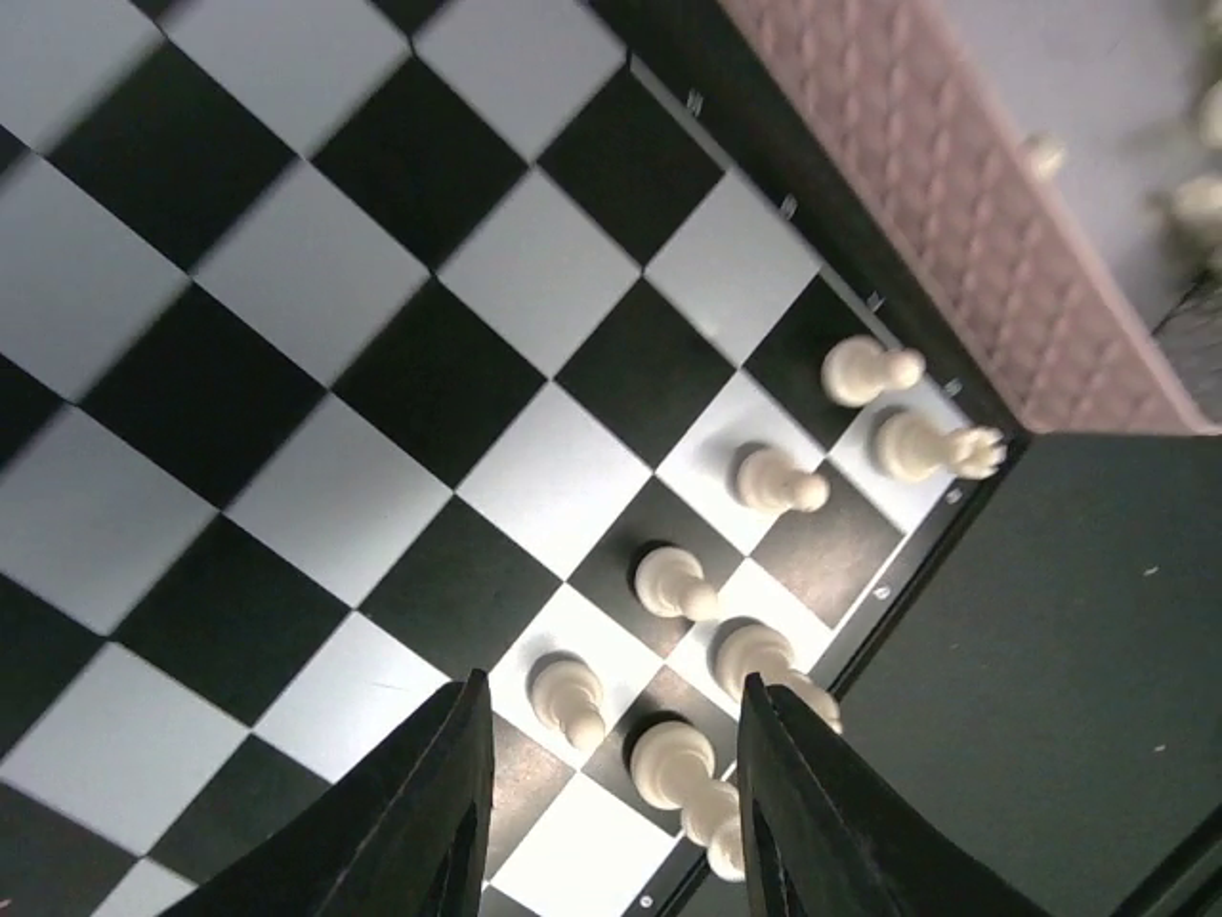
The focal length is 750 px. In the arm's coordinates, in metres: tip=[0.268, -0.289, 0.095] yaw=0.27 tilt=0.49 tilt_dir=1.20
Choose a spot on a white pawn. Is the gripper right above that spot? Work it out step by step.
White pawn: at (863, 371)
Spot straight below the gripper: (524, 596)
Gap right in the image ≈ 0.078 m
Gap up in the image ≈ 0.049 m
Image right, in the arm's axes = (cos(yaw), sin(yaw)) = (cos(0.27), sin(0.27)) = (0.964, 0.267)
Image up, in the arm's axes = (-sin(yaw), cos(yaw)) = (-0.267, 0.964)
Move = gap right × image right + gap up × image up = 0.078 × (0.964, 0.267) + 0.049 × (-0.267, 0.964) = (0.062, 0.068) m
New position = tip + move = (0.268, -0.289) + (0.062, 0.068) = (0.330, -0.221) m
Distance to move = √(0.062² + 0.068²) = 0.092 m
Lined up (within 0.02 m)? 0.092 ≥ 0.02, so no
